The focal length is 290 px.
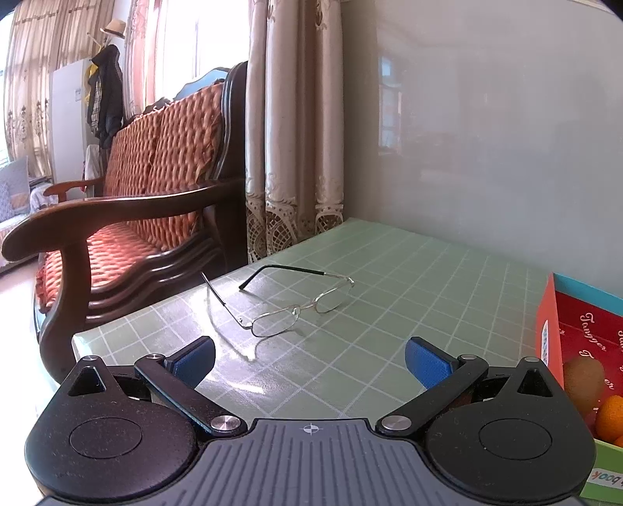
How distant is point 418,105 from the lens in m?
0.460

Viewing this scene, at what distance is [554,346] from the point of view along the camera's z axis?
15.2 centimetres

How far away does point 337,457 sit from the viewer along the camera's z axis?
50 millimetres

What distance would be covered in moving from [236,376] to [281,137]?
45.5cm

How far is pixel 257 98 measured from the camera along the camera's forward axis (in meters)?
0.499

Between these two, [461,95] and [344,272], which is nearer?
[344,272]

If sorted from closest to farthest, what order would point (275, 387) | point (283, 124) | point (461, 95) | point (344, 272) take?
1. point (275, 387)
2. point (344, 272)
3. point (461, 95)
4. point (283, 124)

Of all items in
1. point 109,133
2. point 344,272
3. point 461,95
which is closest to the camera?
point 344,272

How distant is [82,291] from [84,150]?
2.230 m

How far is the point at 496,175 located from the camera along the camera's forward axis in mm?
412

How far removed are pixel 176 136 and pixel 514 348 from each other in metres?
0.967

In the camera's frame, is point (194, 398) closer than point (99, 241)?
Yes

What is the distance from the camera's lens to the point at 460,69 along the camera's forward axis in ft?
1.242

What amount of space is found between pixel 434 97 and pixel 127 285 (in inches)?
29.13

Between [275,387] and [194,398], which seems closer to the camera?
[194,398]

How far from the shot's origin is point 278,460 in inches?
1.94

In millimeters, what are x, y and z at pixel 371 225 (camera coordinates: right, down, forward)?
(116, -85, 551)

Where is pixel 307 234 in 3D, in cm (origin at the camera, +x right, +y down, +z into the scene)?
(-0.7, -7.4, 62.7)

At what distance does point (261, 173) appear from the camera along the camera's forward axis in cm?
56.0

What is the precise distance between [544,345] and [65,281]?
70.8cm

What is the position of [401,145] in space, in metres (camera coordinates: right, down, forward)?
(0.177, -0.241, 0.513)

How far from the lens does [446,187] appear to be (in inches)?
18.99

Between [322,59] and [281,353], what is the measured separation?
21.04 inches
